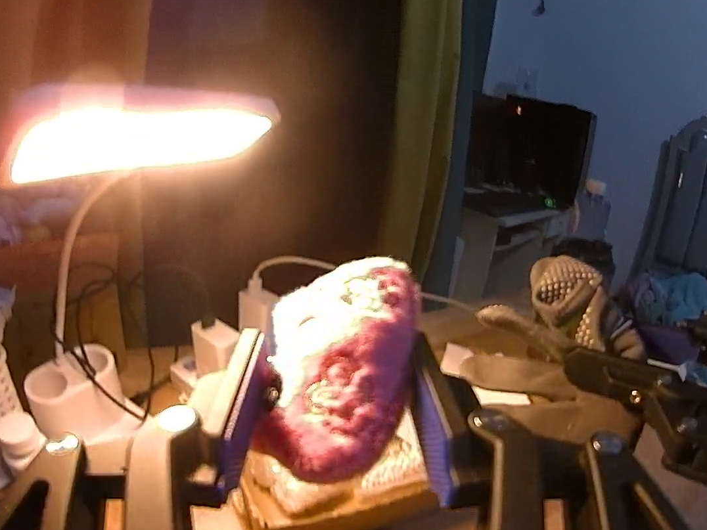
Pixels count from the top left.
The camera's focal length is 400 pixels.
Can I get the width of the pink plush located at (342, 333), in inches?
Approximately 1.5 in.
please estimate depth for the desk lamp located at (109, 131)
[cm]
It's roughly 13.1 cm from the lens.
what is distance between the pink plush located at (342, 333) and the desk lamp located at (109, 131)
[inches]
About 4.4 in apart.
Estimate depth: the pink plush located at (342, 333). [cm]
Somewhere near 10.4 cm.
